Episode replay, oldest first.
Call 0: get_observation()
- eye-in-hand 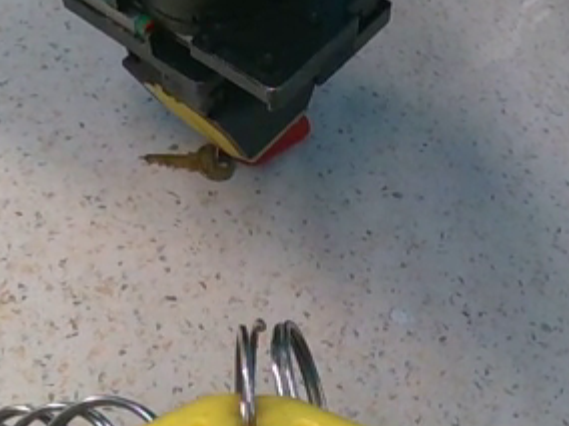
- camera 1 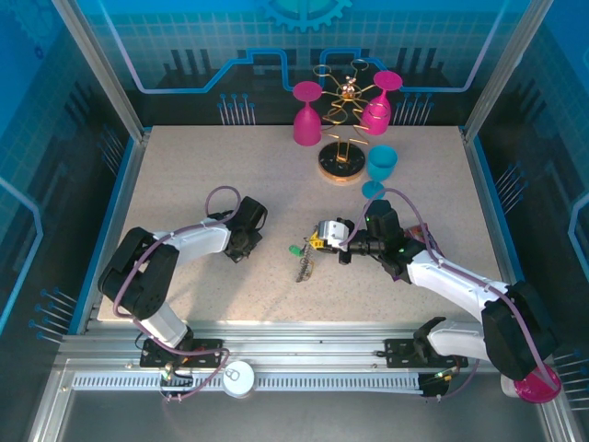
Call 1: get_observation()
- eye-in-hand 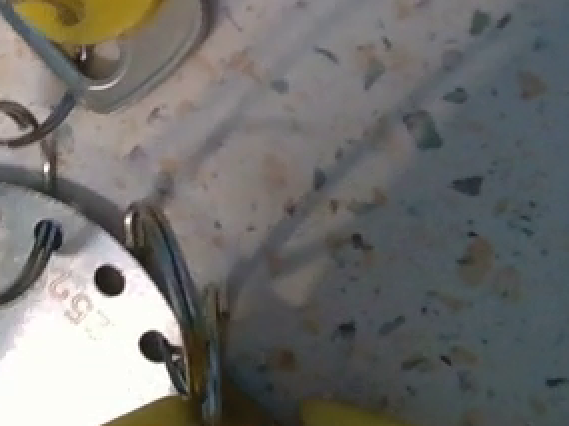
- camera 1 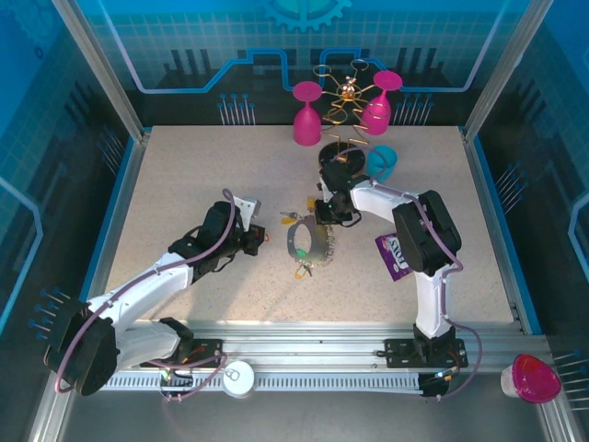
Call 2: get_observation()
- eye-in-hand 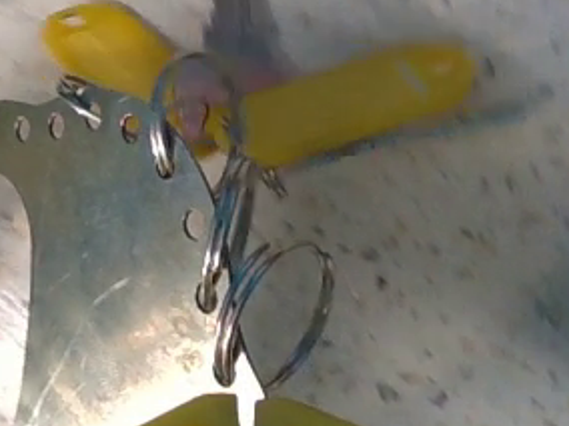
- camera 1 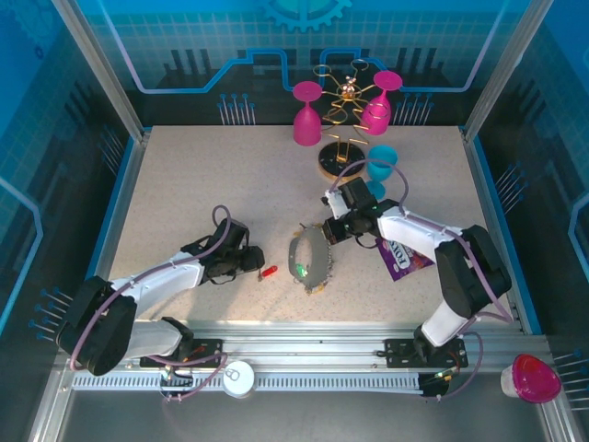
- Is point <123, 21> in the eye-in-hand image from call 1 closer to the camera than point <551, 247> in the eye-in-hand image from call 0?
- Yes.
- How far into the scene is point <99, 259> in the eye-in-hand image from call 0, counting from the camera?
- Around 290 mm.
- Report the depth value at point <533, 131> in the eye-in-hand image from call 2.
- Around 147 mm.
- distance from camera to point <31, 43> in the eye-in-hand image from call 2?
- Around 176 mm.
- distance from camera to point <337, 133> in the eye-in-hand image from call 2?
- Around 149 mm.
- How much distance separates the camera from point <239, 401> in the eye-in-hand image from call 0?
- Around 90 mm.
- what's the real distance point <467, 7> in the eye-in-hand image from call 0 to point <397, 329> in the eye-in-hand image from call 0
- Around 246 mm.
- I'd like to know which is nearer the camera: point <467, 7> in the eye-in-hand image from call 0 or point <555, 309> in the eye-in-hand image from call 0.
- Point <555, 309> in the eye-in-hand image from call 0.
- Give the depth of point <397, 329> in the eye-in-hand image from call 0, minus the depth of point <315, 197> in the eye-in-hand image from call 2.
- 162 mm.
